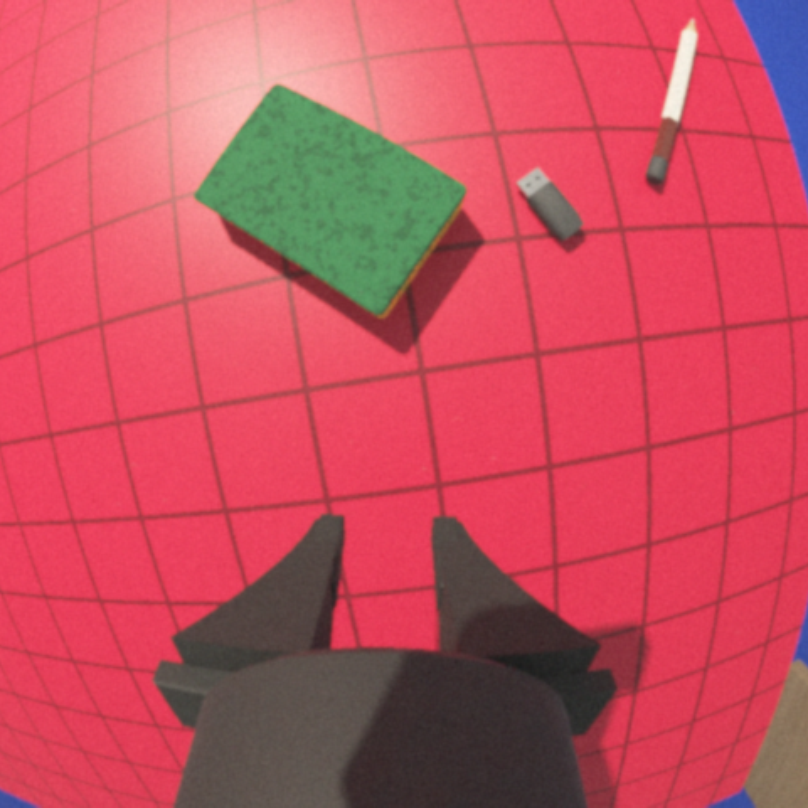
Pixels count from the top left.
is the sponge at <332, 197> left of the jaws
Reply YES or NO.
YES
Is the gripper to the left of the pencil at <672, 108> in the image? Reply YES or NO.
YES
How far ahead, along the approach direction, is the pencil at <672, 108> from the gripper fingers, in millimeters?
Something like 135mm.
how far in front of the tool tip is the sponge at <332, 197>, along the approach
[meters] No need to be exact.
Roughly 0.10m ahead of the tips.
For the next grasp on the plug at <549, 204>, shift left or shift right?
Right, that's it.
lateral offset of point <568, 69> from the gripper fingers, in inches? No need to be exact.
Roughly 4in right.
